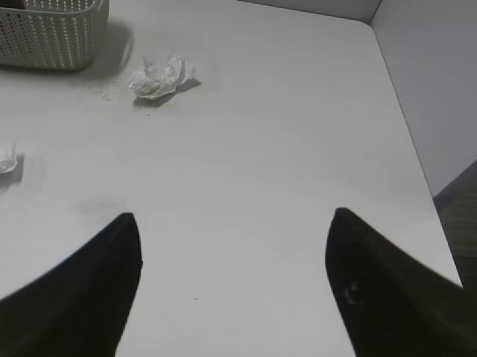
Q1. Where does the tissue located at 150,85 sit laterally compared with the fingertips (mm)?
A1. Left: 99mm

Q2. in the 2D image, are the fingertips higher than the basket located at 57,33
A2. No

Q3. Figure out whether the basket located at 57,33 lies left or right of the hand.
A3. Left

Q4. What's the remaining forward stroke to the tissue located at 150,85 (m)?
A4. Roughly 0.353m

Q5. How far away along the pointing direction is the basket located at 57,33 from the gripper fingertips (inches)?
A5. Roughly 13.9in

